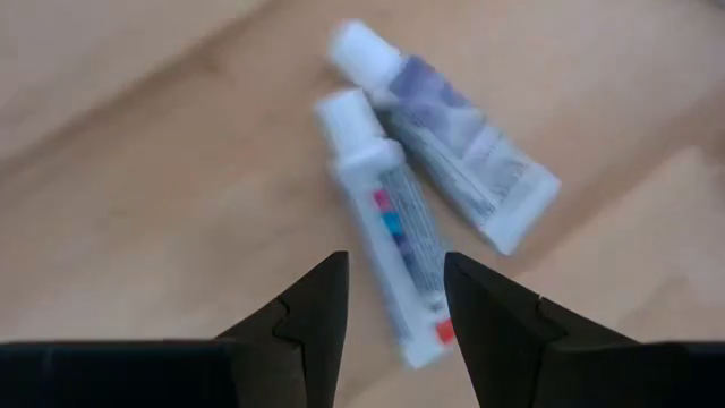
<question>What is the distance between the point at (698, 209) and the point at (690, 311), measured point to point in centimeters?</question>
<answer>4.7 cm</answer>
<question>Depth of the point at (213, 112) from the viewer in centimeters?</question>
<answer>12.5 cm</answer>
<question>Farther one, the point at (690, 311) or the point at (60, 79)?</question>
<answer>the point at (690, 311)</answer>
<question>How far away does the point at (698, 209) sit from the point where this was shot in centimeters?</question>
<answer>16.2 cm</answer>
<question>Tell me how far into the scene the point at (25, 292) sits, measured from the camera. Give it in centimeters.</question>
<answer>11.9 cm</answer>
<question>What's the distance to the point at (588, 289) from the camera position in centimeters?</question>
<answer>15.5 cm</answer>
